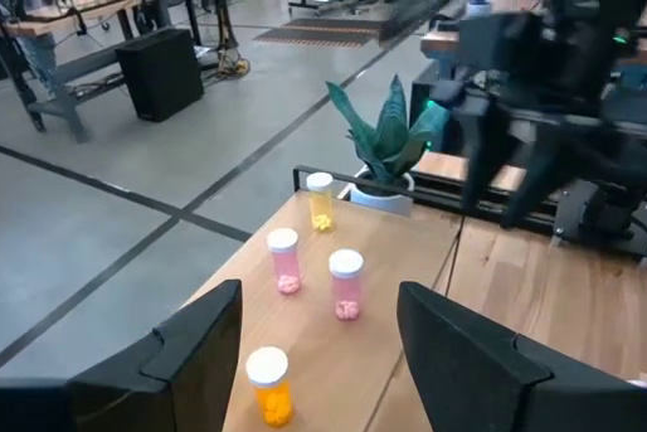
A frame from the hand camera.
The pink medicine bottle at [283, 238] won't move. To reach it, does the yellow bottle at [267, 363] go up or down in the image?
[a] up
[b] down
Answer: [a] up
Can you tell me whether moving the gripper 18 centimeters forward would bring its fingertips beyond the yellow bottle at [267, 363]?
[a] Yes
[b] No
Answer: [a] Yes
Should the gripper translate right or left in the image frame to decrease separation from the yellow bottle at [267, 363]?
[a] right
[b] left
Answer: [b] left
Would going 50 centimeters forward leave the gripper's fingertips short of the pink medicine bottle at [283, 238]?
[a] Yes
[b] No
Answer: [b] No
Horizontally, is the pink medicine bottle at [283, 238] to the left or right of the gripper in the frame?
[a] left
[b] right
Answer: [a] left
